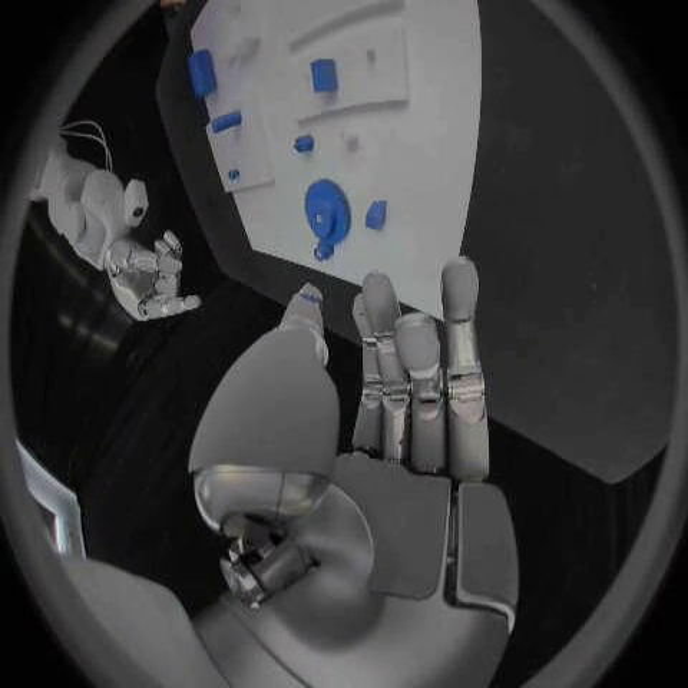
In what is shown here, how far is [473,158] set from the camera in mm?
98

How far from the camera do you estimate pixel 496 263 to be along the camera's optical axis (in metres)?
0.135

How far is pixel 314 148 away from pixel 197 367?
3.433ft

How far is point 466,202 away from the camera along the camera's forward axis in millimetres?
121

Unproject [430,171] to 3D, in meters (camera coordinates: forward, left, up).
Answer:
(0.123, -0.067, 0.110)

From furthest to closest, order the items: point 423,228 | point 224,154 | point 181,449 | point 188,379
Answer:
point 188,379 → point 181,449 → point 224,154 → point 423,228

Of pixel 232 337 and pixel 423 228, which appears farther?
pixel 232 337

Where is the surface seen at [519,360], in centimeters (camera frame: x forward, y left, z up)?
(16.6, -19.1, -1.3)

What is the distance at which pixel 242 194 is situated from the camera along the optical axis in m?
0.271

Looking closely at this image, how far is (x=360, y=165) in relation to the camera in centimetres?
15.2

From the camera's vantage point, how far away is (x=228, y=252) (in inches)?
18.74

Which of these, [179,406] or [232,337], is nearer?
[179,406]

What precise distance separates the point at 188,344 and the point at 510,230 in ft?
4.370

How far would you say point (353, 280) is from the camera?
0.834 feet

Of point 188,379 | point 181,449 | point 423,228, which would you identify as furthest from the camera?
point 188,379

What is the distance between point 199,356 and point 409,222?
1.122 m

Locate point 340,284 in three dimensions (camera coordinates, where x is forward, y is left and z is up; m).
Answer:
(0.280, 0.009, 0.071)

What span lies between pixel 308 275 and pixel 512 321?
28.9 cm

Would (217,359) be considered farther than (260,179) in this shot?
Yes

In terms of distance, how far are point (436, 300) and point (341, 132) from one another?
0.532 ft

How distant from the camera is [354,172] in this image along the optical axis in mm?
160

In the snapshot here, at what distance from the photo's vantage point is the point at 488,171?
0.098 metres

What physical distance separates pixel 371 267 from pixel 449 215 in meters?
0.104
